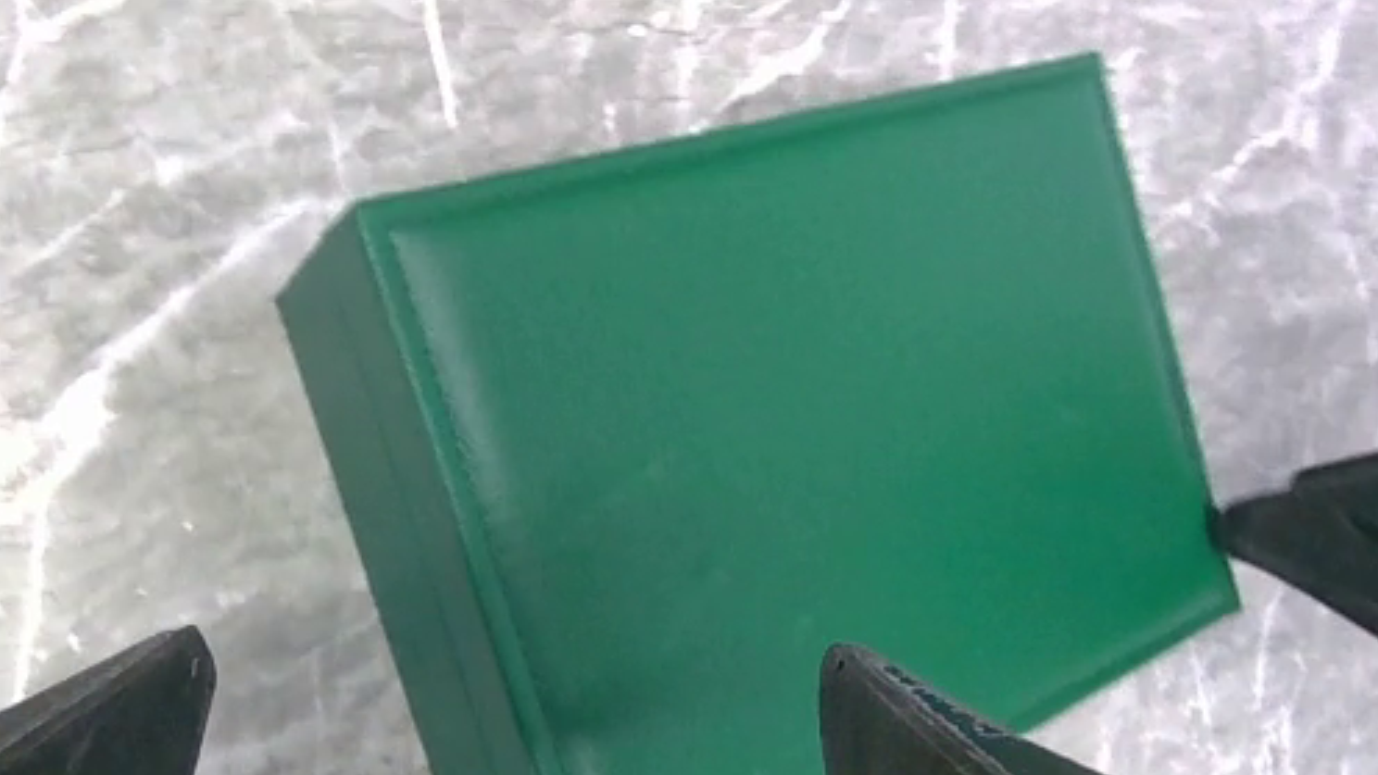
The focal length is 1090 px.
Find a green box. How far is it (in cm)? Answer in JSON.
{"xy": [695, 412], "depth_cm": 24.3}
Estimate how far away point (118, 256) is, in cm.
27.9
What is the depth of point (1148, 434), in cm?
30.4
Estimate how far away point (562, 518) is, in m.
0.230
